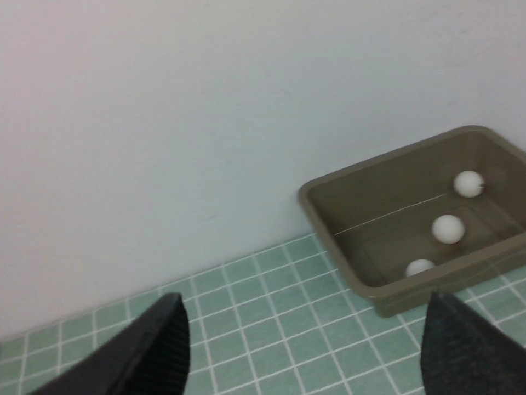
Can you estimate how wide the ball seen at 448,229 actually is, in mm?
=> 43 millimeters
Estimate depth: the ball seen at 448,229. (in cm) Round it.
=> 66 centimeters
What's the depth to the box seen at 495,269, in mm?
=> 611 millimeters
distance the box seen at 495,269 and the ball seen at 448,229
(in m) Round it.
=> 0.08 meters
